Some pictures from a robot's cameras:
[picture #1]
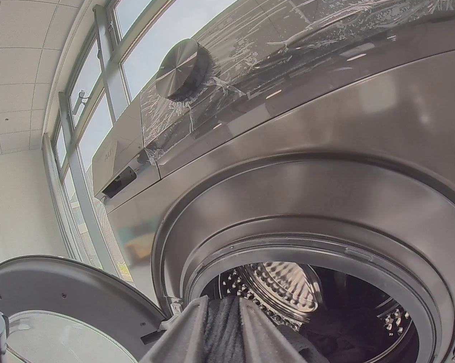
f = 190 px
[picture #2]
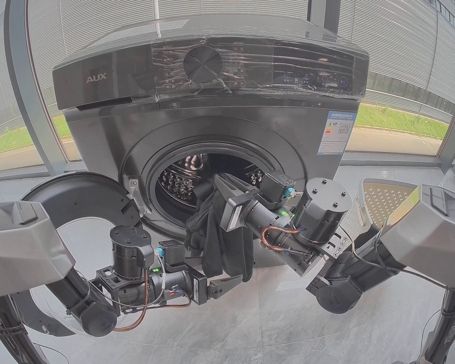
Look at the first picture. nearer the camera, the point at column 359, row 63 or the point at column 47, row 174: point at column 359, row 63
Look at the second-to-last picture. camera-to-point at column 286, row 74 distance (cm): 11.9
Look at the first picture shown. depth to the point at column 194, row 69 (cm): 14.7
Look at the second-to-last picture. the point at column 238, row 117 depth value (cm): 14.4
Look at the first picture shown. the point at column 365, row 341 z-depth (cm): 22.1
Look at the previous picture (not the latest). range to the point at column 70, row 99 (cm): 217.1
